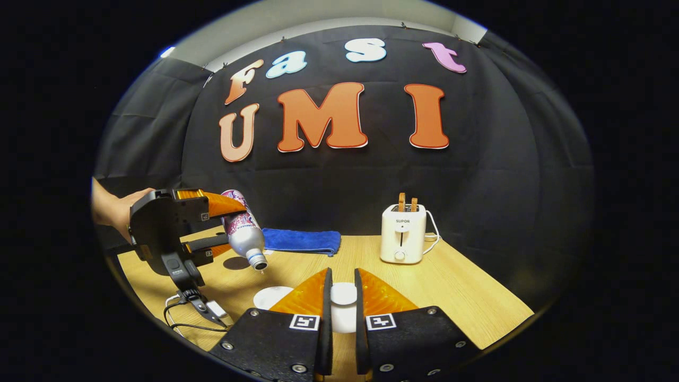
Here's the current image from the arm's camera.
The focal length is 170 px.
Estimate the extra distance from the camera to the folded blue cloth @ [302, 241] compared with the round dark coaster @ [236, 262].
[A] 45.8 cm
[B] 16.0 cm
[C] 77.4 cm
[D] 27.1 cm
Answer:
[B] 16.0 cm
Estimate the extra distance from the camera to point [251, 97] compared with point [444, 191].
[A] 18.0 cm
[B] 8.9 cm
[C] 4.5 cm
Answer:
[B] 8.9 cm
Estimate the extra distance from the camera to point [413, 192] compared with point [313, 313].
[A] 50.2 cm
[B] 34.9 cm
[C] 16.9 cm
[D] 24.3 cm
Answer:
[A] 50.2 cm
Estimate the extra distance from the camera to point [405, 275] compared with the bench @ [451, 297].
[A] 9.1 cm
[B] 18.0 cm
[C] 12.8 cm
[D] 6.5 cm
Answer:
[C] 12.8 cm
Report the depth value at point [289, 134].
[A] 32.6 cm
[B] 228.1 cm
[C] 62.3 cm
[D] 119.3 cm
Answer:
[C] 62.3 cm
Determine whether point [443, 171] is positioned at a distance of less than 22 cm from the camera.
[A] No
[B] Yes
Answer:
[A] No
